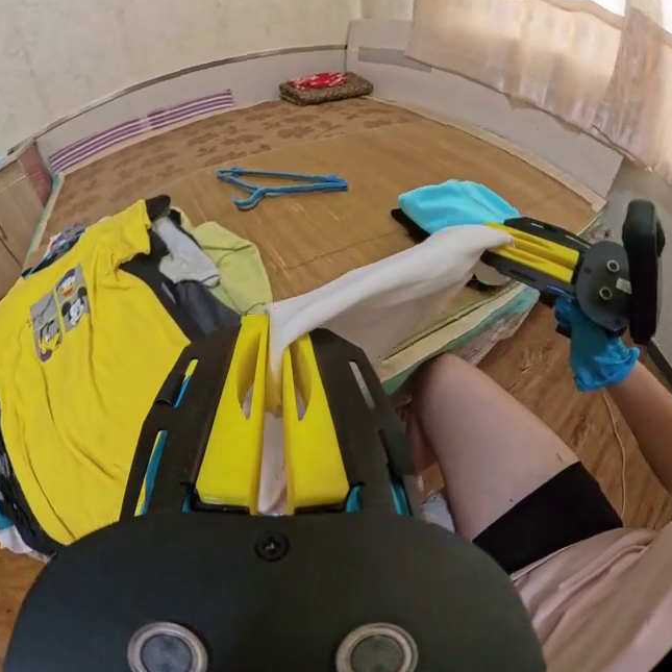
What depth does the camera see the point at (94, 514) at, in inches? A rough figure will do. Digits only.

11

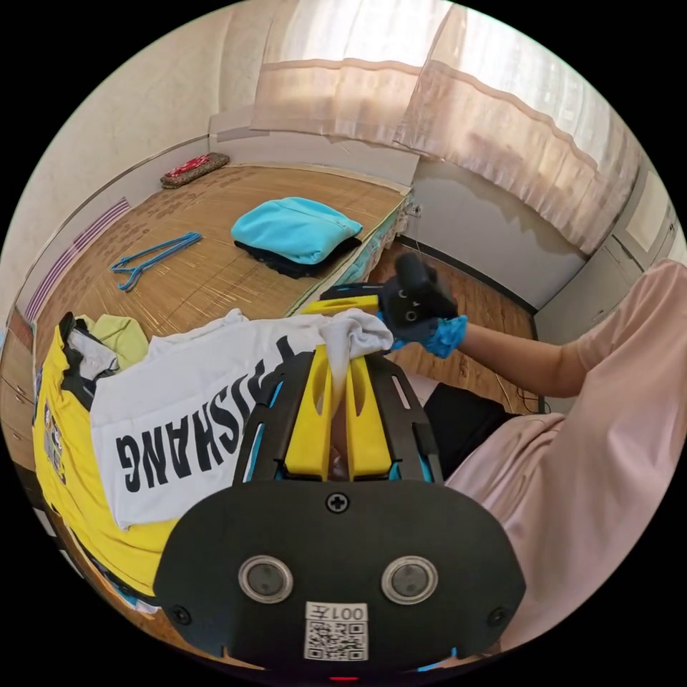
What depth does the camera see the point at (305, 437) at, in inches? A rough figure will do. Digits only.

3

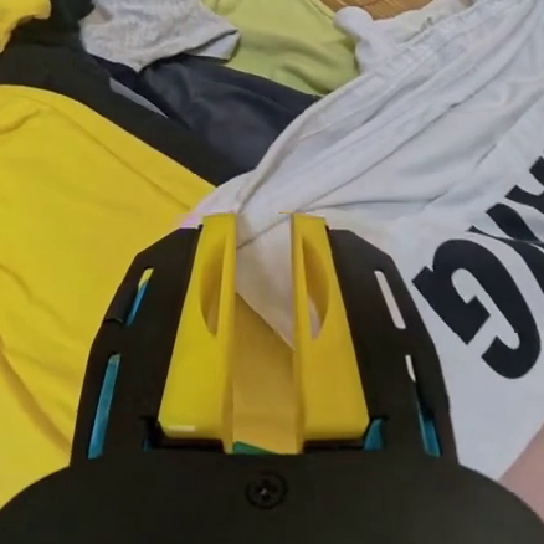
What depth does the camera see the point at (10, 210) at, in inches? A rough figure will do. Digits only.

7

